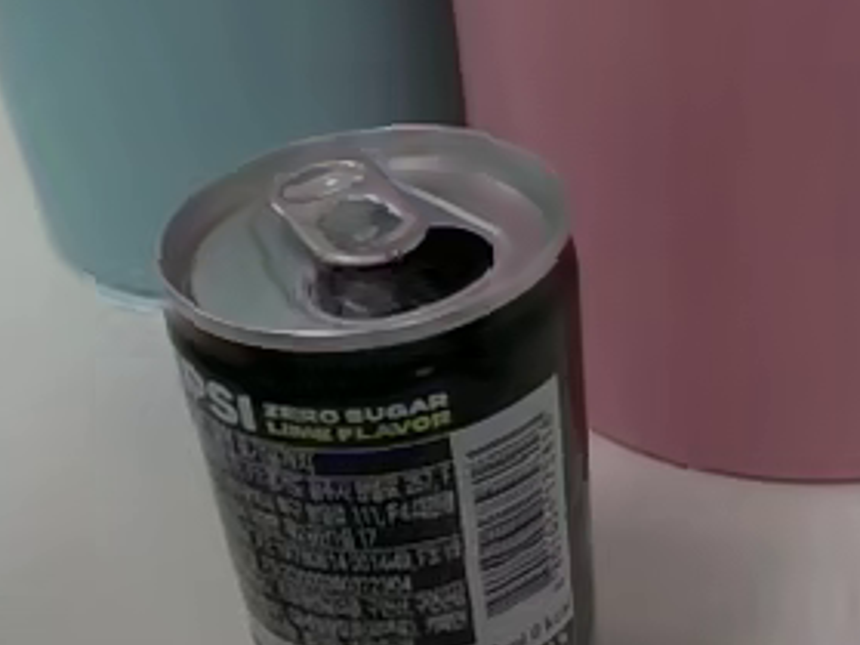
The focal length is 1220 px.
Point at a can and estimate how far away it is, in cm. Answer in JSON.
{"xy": [396, 504], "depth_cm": 14.0}
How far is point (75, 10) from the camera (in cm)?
28.9
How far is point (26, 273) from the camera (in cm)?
35.9
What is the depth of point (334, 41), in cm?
29.2
